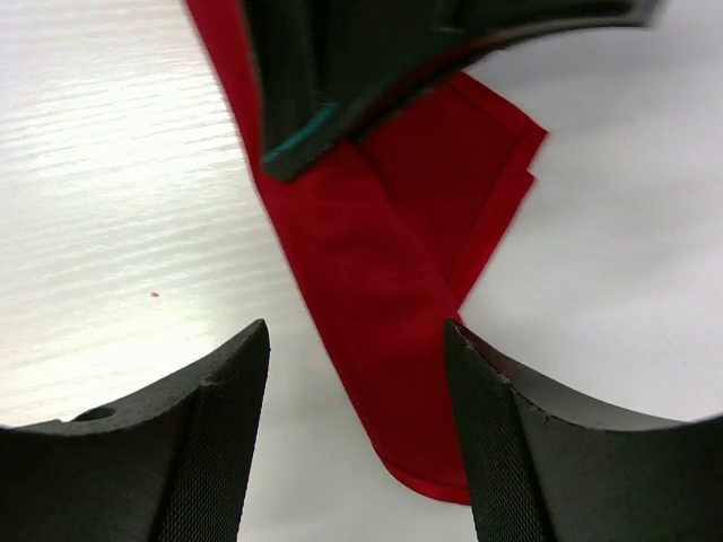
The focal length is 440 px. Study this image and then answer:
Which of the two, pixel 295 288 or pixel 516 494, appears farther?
pixel 295 288

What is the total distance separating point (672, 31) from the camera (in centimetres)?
20.9

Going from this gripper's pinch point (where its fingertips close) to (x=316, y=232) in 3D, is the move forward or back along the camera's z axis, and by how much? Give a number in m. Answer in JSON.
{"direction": "forward", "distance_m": 0.028}

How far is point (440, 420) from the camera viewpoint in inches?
7.36

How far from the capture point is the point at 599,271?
20.5 cm

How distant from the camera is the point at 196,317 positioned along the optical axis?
6.97 inches

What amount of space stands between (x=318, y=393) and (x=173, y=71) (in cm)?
14.3

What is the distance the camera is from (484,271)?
0.196 m

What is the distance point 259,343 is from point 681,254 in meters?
0.205

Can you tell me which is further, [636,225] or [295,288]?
[636,225]

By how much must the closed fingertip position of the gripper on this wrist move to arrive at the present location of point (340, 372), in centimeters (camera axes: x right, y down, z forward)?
(-0.6, 2.1, 3.6)

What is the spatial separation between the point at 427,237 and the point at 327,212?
0.150ft

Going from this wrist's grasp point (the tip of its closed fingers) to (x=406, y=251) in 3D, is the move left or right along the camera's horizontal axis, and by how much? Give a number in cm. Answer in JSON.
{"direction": "right", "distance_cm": 2.1}

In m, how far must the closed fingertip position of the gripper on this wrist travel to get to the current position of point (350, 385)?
0.045

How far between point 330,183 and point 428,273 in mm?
55

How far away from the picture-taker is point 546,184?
0.656ft

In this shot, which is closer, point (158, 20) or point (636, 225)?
point (158, 20)

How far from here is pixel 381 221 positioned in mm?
181

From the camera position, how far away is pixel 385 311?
7.11 inches

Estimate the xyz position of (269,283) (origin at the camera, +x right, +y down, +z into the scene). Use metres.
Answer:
(-0.037, 0.005, 0.181)

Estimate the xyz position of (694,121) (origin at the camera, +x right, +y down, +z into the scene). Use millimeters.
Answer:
(162, -73, 212)

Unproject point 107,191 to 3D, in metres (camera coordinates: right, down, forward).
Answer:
(-0.098, -0.031, 0.171)

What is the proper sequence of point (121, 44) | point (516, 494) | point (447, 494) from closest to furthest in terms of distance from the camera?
1. point (516, 494)
2. point (121, 44)
3. point (447, 494)

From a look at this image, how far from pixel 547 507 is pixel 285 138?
12.8 centimetres

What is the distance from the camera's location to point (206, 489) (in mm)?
91

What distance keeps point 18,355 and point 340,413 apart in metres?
0.127

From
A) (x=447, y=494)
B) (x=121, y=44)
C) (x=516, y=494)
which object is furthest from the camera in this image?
(x=447, y=494)
